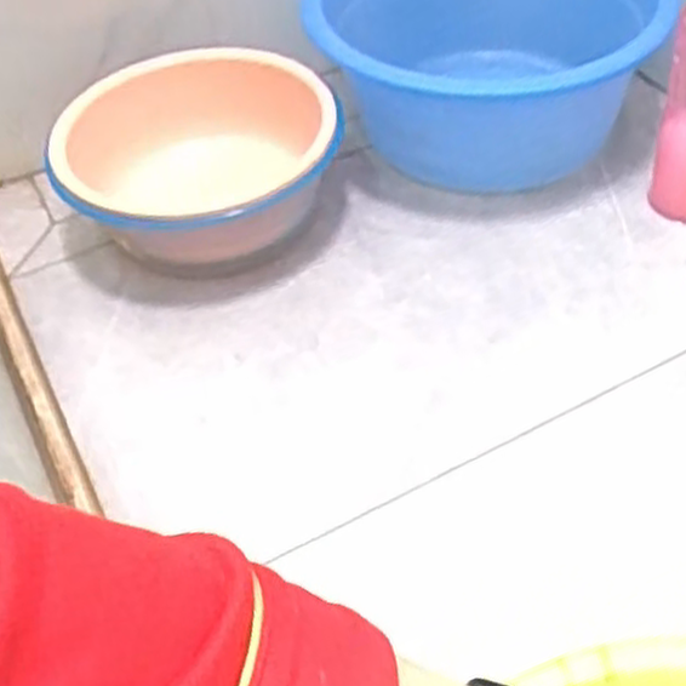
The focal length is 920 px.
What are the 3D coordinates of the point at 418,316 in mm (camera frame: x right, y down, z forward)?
(74, -25, 897)

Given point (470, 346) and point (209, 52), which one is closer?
point (470, 346)

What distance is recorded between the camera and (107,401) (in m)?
0.885

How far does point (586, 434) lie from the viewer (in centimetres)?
77.1

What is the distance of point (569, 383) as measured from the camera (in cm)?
80.9

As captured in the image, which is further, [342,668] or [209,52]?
[209,52]

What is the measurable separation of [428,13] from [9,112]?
1.607ft

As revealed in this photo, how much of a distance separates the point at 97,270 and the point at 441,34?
51.9 centimetres

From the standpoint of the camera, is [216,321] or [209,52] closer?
[216,321]

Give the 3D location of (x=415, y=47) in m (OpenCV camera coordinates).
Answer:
(0.092, -0.370, 1.169)

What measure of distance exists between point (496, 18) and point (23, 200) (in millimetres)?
615

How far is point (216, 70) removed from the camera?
40.54 inches

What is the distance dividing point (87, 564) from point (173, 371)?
695 mm

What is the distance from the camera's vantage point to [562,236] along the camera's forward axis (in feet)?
3.074

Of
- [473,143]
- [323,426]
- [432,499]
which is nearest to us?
[432,499]

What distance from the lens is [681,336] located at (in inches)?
32.53

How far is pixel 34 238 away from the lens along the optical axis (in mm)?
1096

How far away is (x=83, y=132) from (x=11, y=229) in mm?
177

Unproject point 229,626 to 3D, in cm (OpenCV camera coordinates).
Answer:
(-2.6, 6.6, 21.7)

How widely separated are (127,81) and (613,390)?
0.600 m

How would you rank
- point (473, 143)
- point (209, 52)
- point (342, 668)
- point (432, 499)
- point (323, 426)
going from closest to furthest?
point (342, 668)
point (432, 499)
point (323, 426)
point (473, 143)
point (209, 52)

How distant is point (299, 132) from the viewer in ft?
3.473

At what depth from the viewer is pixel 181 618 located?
21.1cm
